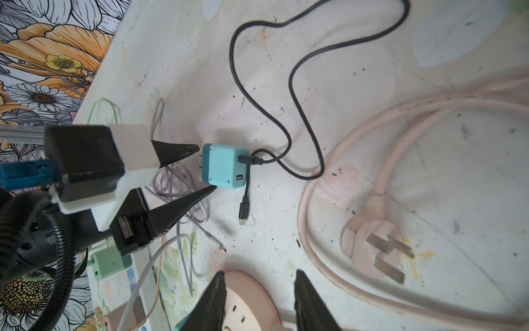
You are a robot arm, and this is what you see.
Input: Filling the blank in 'the pink three-pin plug near 371,249 is to the ___ of the round pink socket near 252,298', which word makes it true, left or right?
a) right
b) left
Output: a) right
Input: If the pink three-pin plug near 371,249 and the round pink socket near 252,298 traded places, would the pink three-pin plug near 371,249 then be on the right or left of the round pink socket near 252,298 in the photo?
a) left
b) right
Output: a) left
Input: Which wording, farther from or closer to, turns 'the pink three-pin plug near 371,249 is ___ the lens than the round pink socket near 252,298' into a correct statement?
a) farther from
b) closer to
Output: b) closer to
